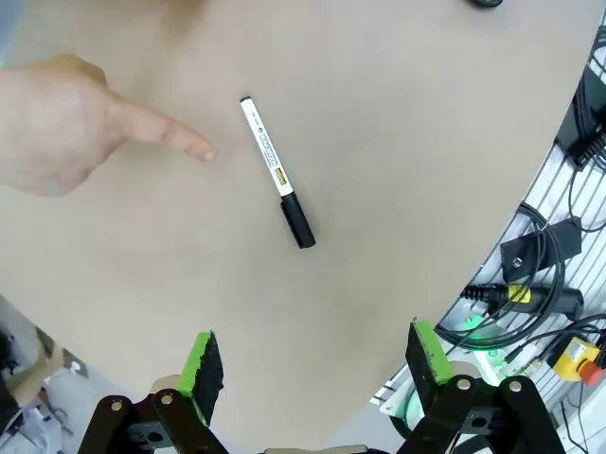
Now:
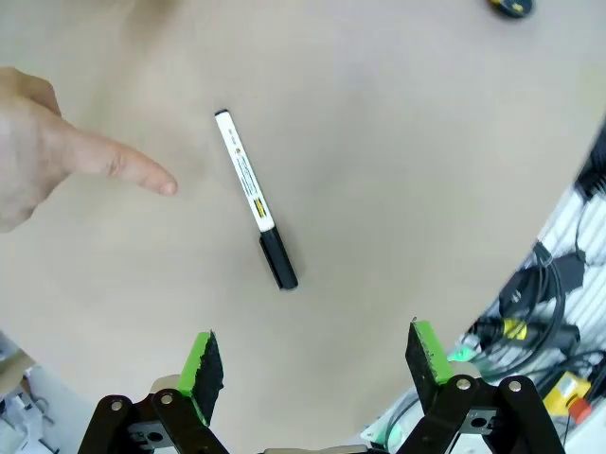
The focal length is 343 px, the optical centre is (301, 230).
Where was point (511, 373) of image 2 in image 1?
[521, 336]
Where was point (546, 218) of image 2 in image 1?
[530, 176]
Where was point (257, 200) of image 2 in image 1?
[277, 169]
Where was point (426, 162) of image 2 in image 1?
[419, 130]
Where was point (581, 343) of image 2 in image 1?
[586, 309]
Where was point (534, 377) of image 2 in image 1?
[544, 339]
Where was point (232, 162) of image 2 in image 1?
[255, 139]
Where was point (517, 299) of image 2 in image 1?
[518, 265]
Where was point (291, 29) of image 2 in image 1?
[299, 27]
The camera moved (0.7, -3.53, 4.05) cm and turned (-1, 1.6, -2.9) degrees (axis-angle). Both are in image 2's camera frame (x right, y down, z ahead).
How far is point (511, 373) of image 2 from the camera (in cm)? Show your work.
Match in image 1: (521, 336)
Lens distortion: too large to triangulate
Depth ≈ 40.3 cm
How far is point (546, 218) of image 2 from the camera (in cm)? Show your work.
Match in image 1: (530, 176)
Lens distortion: too large to triangulate
Depth ≈ 23.1 cm
